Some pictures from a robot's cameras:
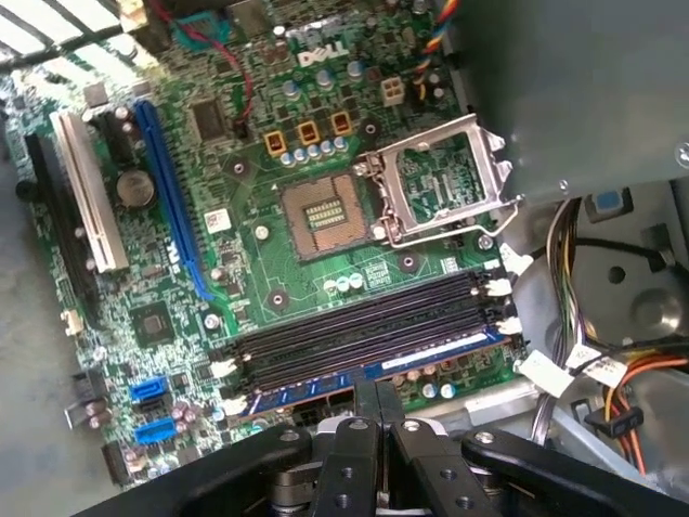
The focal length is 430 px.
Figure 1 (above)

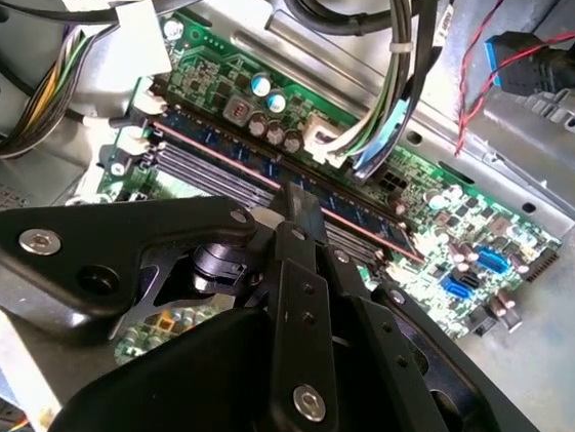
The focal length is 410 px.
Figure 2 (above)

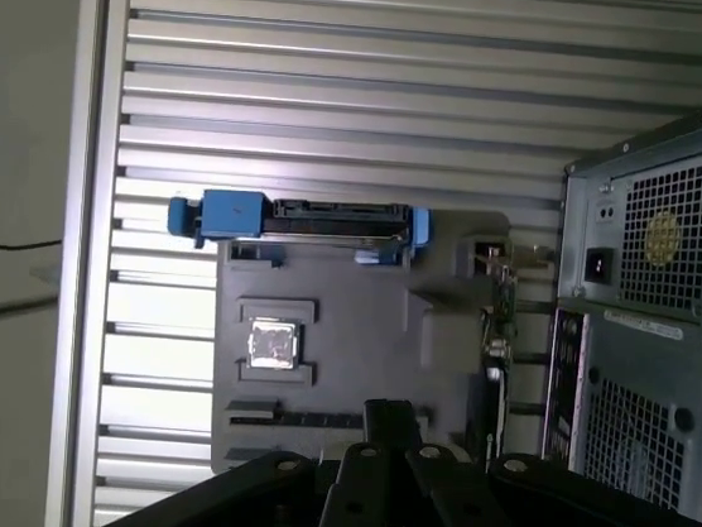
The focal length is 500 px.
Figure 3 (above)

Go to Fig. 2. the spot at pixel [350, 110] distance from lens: 20 centimeters.
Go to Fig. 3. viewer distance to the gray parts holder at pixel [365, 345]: 37 centimeters.
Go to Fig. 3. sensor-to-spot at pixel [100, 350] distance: 38 centimeters.
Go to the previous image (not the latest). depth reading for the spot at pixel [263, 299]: 10 centimeters.
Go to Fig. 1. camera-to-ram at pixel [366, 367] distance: 22 centimeters.
